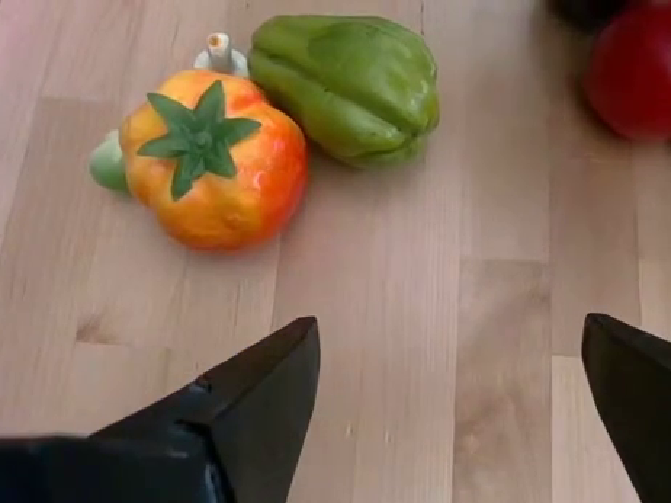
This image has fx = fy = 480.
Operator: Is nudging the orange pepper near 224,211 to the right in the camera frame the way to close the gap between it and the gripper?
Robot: Yes.
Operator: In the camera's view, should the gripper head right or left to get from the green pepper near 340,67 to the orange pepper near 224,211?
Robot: Left.
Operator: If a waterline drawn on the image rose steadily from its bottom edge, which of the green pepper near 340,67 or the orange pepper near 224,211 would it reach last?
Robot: The green pepper.
